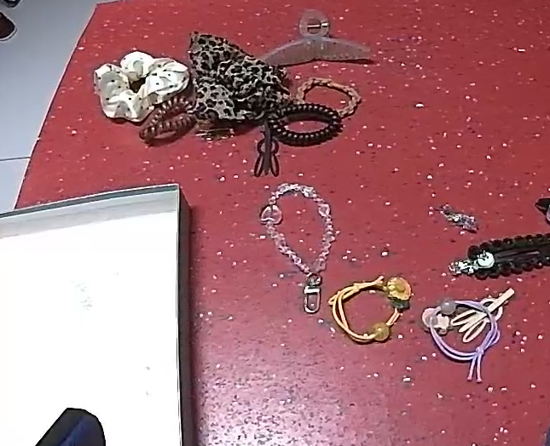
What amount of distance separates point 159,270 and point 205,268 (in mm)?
38

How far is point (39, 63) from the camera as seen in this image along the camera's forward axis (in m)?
1.481

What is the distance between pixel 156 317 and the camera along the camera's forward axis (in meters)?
0.394

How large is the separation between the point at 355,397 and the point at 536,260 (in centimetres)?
18.2

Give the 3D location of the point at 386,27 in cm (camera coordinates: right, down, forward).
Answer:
(11.9, -21.8, 54.5)

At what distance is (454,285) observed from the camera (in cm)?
38.4

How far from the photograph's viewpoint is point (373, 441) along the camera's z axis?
0.333 meters

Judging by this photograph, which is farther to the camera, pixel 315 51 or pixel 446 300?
pixel 315 51

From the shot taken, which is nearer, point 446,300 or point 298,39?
point 446,300

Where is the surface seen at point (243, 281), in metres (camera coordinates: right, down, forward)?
(-0.025, 0.045, 0.406)

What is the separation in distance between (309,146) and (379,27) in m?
0.188

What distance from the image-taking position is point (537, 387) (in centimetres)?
33.5

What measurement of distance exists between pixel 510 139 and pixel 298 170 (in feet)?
0.657

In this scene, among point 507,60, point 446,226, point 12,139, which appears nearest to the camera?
point 446,226

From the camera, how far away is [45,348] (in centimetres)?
39.1

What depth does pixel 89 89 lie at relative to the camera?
1.796 ft

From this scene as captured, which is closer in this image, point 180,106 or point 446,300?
point 446,300

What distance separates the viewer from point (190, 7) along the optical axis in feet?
1.979

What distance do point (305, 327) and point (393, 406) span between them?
0.285ft

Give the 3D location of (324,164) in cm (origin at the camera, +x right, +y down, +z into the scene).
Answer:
(4.3, -5.1, 45.5)

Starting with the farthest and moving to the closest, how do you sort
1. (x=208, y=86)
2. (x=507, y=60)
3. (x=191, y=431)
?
(x=507, y=60) → (x=208, y=86) → (x=191, y=431)

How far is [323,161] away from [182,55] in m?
0.219

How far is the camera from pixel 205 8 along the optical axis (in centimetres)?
59.9
